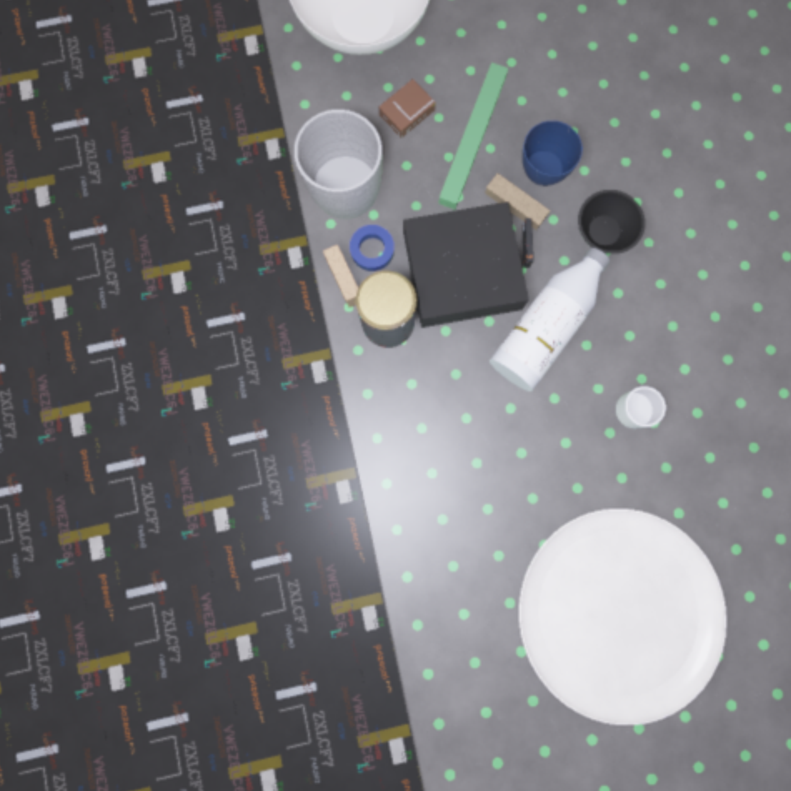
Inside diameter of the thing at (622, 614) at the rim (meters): 0.235
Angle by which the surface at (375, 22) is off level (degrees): 0
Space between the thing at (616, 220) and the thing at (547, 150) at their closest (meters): 0.036
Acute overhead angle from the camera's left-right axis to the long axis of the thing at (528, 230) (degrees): 89
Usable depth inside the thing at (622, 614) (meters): 0.017
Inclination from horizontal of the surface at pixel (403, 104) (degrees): 0
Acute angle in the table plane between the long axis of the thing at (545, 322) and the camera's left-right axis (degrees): 53
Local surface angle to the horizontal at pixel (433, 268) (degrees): 0
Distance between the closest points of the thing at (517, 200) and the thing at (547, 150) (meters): 0.018
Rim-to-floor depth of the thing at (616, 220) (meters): 0.032
